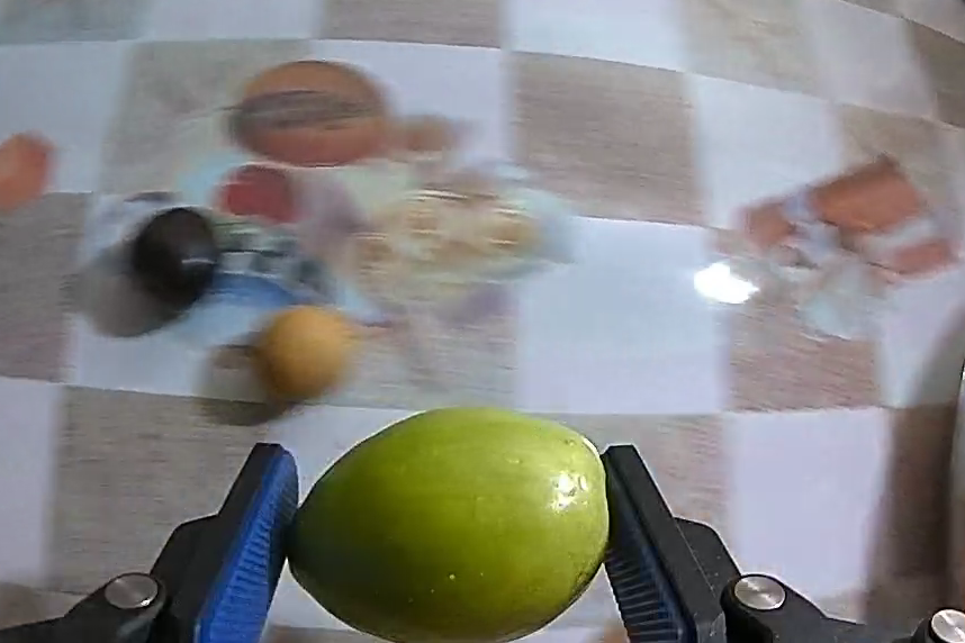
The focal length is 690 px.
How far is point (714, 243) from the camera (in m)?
0.21
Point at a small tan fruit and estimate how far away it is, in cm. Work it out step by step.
Position in the image: (301, 352)
Endpoints: (262, 382), (347, 320)
Size in the image = sqrt((347 - 262)^2 + (382 - 320)^2) = 105 px
Physical size: about 2.8 cm
Distance from the camera = focal length * physical size / size in the image = 690 * 2.8 / 105 = 18.4 cm
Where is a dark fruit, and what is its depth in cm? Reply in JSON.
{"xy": [174, 253], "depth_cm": 17.6}
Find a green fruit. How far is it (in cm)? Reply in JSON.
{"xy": [453, 526], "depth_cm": 8.8}
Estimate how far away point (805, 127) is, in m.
0.23
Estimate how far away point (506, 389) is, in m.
0.19
